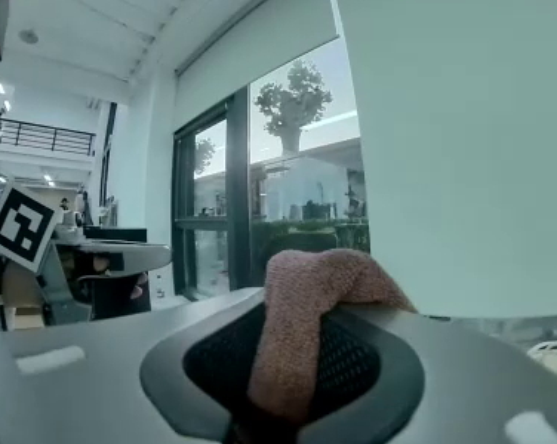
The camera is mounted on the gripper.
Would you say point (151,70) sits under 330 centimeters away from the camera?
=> yes
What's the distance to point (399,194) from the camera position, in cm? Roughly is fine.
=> Estimated at 71 centimeters.
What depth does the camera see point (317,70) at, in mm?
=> Around 911 millimeters.
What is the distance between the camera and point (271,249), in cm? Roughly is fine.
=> 95 centimeters from the camera.
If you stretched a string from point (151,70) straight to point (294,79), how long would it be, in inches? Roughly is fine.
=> Roughly 75 inches.
